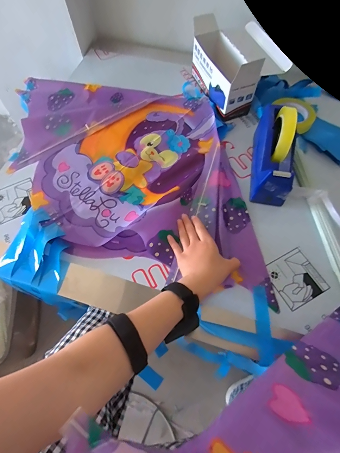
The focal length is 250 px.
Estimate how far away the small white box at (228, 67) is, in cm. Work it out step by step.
Opposite edges: (195, 16), (245, 114)
Real size ≈ 27.9 cm
Size in pixels = √((245 − 195)² + (114 − 16)²) = 110 px
Depth = focal length × real size / size in pixels = 250 × 27.9 / 110 = 63.4 cm
